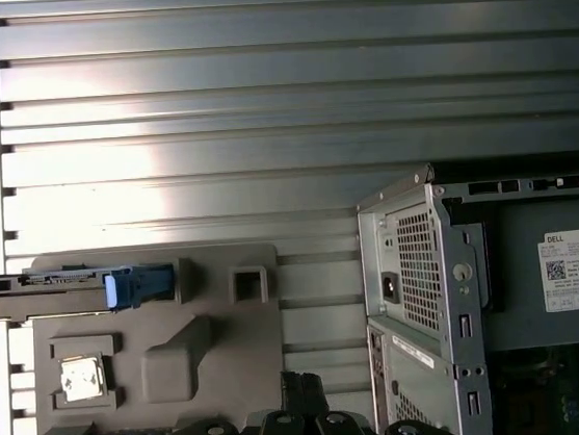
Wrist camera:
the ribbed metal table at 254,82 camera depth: 38.8 centimetres
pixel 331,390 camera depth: 36.5 centimetres
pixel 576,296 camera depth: 22.4 centimetres
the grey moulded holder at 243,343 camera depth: 35.9 centimetres
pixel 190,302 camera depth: 35.9 centimetres
